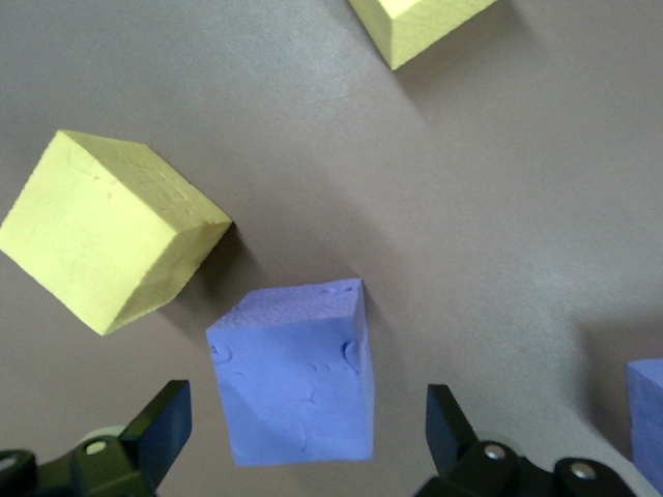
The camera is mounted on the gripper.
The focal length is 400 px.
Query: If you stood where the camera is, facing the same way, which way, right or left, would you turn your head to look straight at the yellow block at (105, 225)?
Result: left
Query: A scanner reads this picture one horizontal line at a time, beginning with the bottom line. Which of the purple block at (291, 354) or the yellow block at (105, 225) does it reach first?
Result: the purple block
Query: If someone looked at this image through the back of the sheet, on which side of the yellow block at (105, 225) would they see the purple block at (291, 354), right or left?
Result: left
